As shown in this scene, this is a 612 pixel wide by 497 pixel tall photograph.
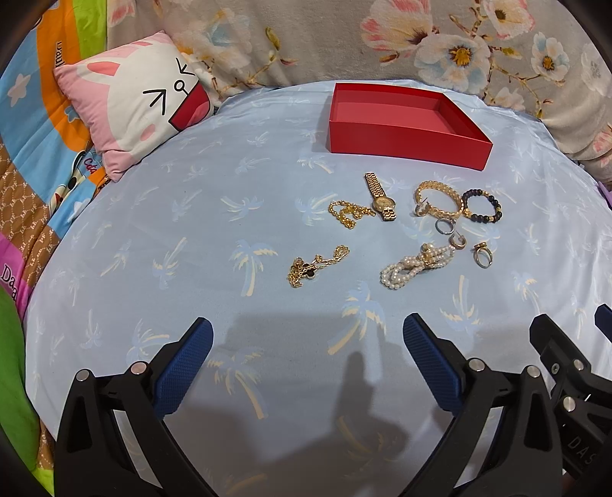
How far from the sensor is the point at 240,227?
224mm

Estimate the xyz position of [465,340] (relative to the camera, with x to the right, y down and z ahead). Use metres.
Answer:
(0.118, 0.068, 0.134)

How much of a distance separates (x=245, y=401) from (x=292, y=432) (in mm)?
36

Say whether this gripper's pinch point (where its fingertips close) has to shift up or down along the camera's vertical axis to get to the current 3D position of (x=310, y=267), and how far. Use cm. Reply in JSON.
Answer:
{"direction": "up", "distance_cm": 1.9}

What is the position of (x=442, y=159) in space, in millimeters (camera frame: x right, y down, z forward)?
(192, -124, 274)

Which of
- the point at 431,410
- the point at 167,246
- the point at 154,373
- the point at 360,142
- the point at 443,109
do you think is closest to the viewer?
the point at 154,373

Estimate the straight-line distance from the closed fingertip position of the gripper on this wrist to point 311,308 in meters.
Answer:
0.04

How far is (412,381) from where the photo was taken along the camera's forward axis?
0.12m

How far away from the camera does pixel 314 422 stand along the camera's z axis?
11.5 cm

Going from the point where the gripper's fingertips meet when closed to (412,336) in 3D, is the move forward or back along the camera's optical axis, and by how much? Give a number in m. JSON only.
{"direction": "back", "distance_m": 0.030}

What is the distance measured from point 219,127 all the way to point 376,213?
386mm

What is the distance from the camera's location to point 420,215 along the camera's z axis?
215 millimetres

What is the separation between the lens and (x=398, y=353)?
13.8cm

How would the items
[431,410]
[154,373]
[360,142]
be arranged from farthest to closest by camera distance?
1. [360,142]
2. [431,410]
3. [154,373]

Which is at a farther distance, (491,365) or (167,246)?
(167,246)

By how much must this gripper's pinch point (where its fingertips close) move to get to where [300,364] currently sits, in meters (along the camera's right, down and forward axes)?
(-0.004, 0.041, 0.010)

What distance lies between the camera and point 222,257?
0.20m

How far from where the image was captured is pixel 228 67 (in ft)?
1.56

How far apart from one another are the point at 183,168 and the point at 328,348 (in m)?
0.34

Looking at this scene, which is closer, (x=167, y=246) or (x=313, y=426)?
(x=313, y=426)

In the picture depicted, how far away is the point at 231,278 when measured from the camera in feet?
0.61

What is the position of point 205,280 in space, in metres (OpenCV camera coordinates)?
(-0.086, 0.028, 0.187)

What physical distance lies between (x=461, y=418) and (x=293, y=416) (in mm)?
108

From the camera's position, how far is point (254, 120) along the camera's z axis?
41.6 centimetres

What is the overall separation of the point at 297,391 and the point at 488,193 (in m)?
0.30

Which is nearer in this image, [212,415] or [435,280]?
[212,415]

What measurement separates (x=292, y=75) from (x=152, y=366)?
66.0cm
